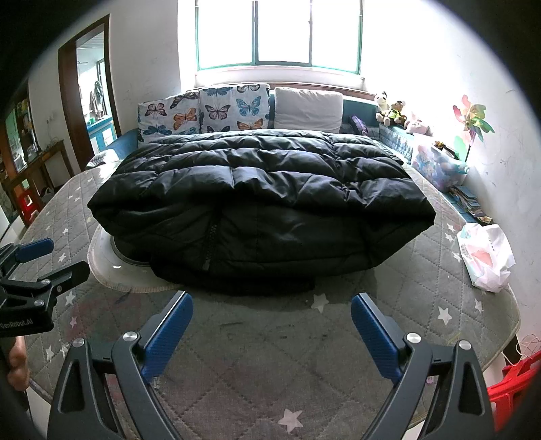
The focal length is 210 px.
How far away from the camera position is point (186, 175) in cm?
21.5

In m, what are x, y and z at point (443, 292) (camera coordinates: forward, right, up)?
(0.186, 0.215, -0.072)

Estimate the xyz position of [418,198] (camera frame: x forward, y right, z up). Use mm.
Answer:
(163, 143, 35)

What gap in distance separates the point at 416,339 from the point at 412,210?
0.14m

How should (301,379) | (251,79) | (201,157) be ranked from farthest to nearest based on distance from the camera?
(251,79) → (201,157) → (301,379)

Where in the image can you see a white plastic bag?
(487, 254)

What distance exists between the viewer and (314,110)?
1.48 metres

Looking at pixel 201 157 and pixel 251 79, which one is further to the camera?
pixel 251 79

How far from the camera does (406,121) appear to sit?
130.5cm

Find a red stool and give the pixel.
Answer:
(517, 382)

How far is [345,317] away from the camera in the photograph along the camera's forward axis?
17.8 centimetres

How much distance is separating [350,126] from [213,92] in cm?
123.7

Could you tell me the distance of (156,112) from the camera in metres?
1.39

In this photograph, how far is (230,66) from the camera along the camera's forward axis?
6.025ft

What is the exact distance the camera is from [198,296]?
0.20m

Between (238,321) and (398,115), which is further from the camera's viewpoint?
(398,115)

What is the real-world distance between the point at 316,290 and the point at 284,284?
33 mm

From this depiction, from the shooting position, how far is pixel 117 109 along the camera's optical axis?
138.5cm

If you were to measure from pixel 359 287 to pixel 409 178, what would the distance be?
134 mm
